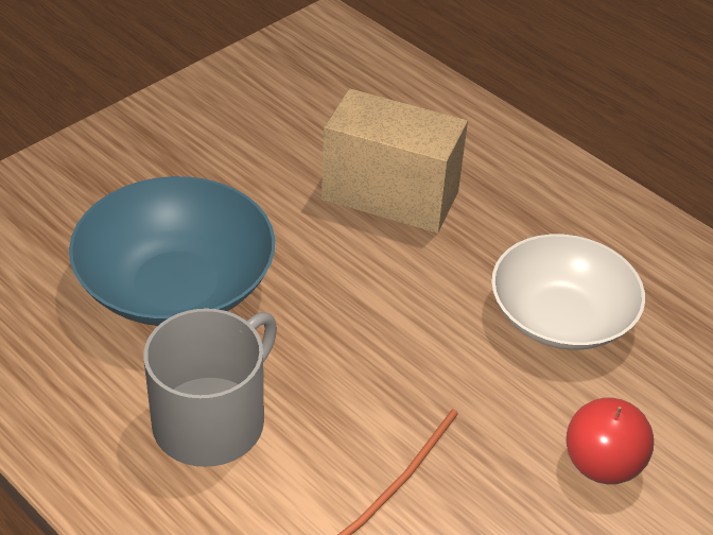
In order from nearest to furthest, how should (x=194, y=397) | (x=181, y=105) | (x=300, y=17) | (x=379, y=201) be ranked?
(x=194, y=397) → (x=379, y=201) → (x=181, y=105) → (x=300, y=17)

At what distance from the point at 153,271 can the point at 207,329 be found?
0.487 ft

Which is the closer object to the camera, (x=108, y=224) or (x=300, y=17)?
(x=108, y=224)

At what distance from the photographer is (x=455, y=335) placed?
3.626 feet

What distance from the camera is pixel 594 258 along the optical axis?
3.762ft

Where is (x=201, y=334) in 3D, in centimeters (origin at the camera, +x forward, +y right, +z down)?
(101.7, -12.4, 5.4)

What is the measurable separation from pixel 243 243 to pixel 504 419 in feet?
0.942

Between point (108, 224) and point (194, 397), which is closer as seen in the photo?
point (194, 397)

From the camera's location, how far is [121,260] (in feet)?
3.740

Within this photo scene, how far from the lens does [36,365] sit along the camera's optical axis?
1062 millimetres

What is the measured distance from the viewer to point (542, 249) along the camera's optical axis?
1.150 meters

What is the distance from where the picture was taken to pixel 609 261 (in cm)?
113.9

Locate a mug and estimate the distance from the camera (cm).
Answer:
[207, 367], 104.6 cm

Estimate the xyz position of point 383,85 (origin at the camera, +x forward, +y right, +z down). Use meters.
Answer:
(1.354, 0.029, -0.194)

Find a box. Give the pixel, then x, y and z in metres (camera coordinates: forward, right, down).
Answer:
[393, 159], at (1.154, 0.033, -0.098)

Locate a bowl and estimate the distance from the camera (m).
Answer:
(171,247), 1.160 m

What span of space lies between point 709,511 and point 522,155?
43.7cm

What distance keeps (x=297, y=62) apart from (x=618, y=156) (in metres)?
1.263

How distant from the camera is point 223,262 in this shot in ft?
3.769

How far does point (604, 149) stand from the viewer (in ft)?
8.242
